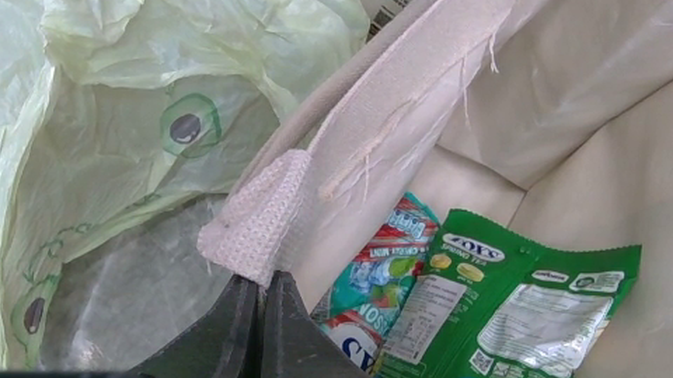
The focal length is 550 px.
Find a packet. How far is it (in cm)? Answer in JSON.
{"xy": [505, 312], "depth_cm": 33.5}
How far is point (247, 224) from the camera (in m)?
0.140
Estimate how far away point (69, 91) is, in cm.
26.4
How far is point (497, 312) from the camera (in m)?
0.335
